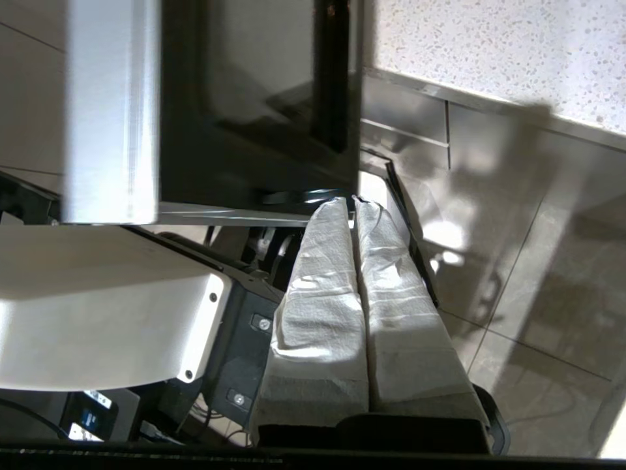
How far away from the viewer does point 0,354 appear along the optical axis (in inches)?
10.51

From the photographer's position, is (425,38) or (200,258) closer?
(425,38)

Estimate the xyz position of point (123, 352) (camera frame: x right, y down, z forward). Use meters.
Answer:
(-0.172, 0.106, 0.374)

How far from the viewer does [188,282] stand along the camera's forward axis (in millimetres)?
431

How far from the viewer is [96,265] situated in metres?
0.376

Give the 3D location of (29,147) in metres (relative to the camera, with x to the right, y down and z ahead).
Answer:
(-0.760, -0.235, 1.100)

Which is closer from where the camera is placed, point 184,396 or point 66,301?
point 66,301

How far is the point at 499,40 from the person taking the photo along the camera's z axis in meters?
0.333

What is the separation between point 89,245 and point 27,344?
0.157 meters

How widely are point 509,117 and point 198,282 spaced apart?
1.106ft

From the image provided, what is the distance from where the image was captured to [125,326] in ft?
1.198

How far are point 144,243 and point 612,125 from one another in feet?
1.550

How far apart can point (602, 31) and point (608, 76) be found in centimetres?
3.4

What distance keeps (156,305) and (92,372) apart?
7.7 centimetres

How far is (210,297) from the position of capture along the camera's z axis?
0.464 m

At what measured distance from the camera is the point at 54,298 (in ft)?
0.952

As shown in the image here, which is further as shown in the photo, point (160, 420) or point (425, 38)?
point (160, 420)

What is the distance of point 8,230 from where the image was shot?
1.255 feet

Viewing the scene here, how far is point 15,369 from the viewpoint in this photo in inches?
11.02

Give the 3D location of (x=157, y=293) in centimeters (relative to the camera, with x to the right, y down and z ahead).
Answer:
(-14.7, 5.5, 39.2)

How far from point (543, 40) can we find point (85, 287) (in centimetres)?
40.4
